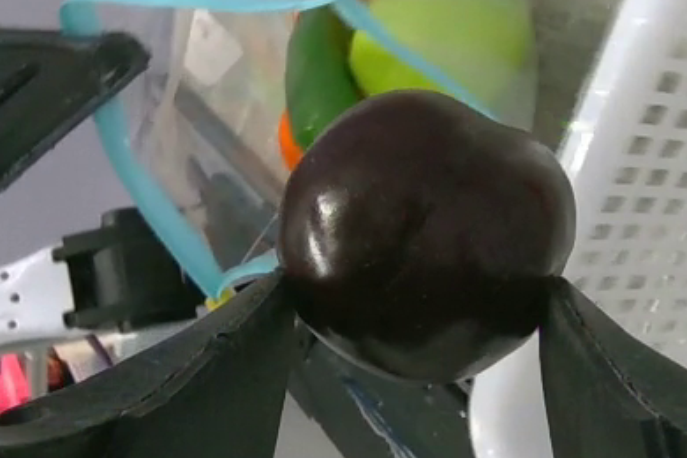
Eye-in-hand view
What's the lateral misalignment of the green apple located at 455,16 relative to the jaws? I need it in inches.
Right: 0.4 in
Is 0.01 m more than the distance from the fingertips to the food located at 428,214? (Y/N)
N
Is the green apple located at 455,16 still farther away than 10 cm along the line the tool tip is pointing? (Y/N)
Y
